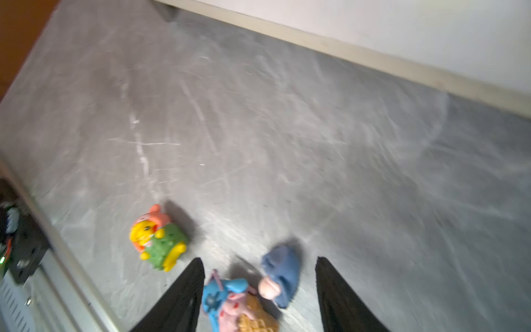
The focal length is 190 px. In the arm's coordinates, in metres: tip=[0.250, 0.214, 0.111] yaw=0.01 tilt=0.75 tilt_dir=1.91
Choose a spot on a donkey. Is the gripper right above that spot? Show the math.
Donkey: pixel (280, 275)
Going straight down, the gripper lands at: (288, 240)
Gap right in the picture ≈ -0.003 m
Gap up in the picture ≈ -0.023 m
Picture right, in the arm's axes = (cos(yaw), sin(yaw)) = (cos(0.01), sin(0.01)) = (1.000, 0.010)
Picture up, in the arm's axes = (-sin(yaw), cos(yaw)) = (-0.010, 1.000)
Move = gap right · picture right + gap up · picture up = -0.003 · (1.000, 0.010) + (-0.023) · (-0.010, 1.000) = (-0.003, -0.023) m
New position = tip + move = (0.250, 0.214) + (-0.003, -0.023) = (0.247, 0.191) m
Distance to move = √((-0.003)² + (-0.023)²) = 0.023 m
Lined up (within 0.02 m)? 0.023 ≥ 0.02, so no
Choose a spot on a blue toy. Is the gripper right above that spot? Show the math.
Blue toy: pixel (226, 299)
Going straight down, the gripper lands at: (288, 240)
Gap right in the picture ≈ -0.052 m
Gap up in the picture ≈ -0.045 m
Picture right, in the arm's axes = (cos(yaw), sin(yaw)) = (cos(0.01), sin(0.01)) = (1.000, 0.010)
Picture up, in the arm's axes = (-sin(yaw), cos(yaw)) = (-0.010, 1.000)
Move = gap right · picture right + gap up · picture up = -0.052 · (1.000, 0.010) + (-0.045) · (-0.010, 1.000) = (-0.052, -0.046) m
New position = tip + move = (0.250, 0.214) + (-0.052, -0.046) = (0.198, 0.168) m
Distance to move = √((-0.052)² + (-0.046)²) = 0.069 m
Lined up (within 0.02 m)? 0.069 ≥ 0.02, so no
